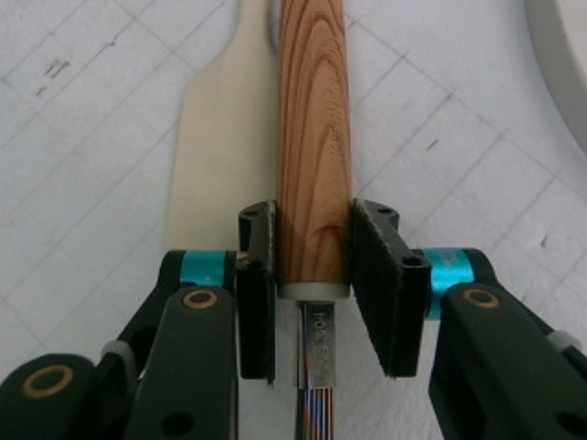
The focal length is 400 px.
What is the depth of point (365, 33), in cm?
12.9
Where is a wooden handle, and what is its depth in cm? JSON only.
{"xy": [314, 160], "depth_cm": 8.9}
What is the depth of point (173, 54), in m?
0.134
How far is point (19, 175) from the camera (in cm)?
13.1
